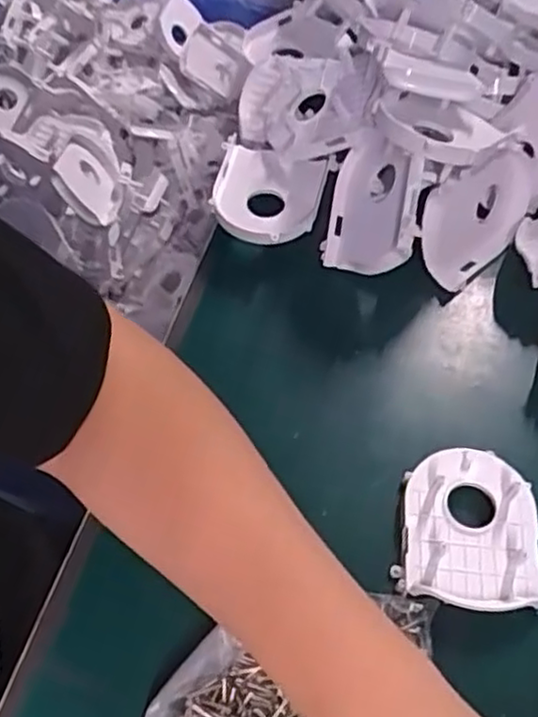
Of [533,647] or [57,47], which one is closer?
[533,647]

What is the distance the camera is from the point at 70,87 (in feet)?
2.153

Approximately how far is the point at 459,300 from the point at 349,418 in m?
0.102

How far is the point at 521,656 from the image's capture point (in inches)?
12.57

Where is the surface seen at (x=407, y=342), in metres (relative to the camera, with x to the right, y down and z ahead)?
(0.082, -0.009, 0.422)

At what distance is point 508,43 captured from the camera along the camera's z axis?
42.8 cm

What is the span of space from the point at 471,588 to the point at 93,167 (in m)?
0.457

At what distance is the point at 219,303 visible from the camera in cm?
43.6

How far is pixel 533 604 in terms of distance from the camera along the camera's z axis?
319mm

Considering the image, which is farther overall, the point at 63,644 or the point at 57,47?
the point at 57,47

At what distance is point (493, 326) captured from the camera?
42.3 centimetres

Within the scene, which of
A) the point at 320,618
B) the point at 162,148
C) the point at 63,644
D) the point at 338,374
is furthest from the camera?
the point at 162,148

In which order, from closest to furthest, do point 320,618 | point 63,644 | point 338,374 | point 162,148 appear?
point 320,618 < point 63,644 < point 338,374 < point 162,148

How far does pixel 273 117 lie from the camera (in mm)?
464

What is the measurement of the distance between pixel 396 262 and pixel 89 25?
21.67 inches

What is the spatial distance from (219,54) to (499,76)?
424mm

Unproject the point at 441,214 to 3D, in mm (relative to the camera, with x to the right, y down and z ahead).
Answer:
(97, -81, 408)

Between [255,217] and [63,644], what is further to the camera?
[255,217]

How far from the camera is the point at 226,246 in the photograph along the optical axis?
17.24 inches

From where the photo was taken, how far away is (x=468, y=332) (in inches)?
16.48

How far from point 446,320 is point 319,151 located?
12.9 centimetres

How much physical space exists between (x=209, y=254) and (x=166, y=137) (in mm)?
336

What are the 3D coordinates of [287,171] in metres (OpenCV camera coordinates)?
(0.011, -0.117, 0.453)
